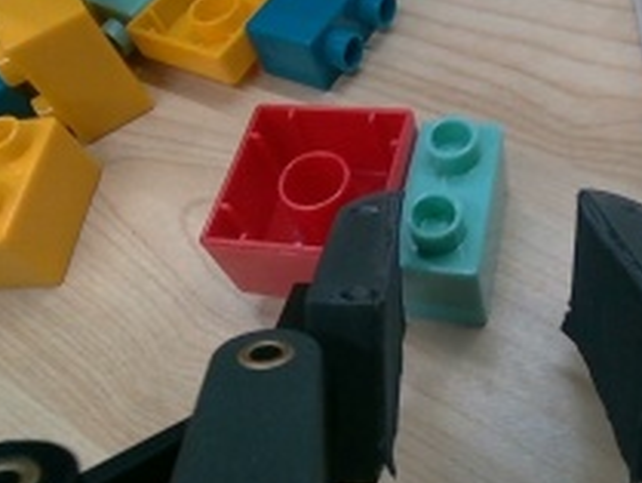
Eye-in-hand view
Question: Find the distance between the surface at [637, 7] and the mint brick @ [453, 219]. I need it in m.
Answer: about 0.09 m

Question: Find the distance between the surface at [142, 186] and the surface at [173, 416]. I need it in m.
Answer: about 0.06 m

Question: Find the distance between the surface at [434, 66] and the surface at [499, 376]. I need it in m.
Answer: about 0.08 m

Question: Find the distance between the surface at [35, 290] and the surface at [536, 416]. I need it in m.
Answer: about 0.11 m

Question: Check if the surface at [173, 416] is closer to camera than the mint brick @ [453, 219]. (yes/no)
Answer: no

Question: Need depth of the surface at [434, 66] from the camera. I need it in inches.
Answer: about 6 in

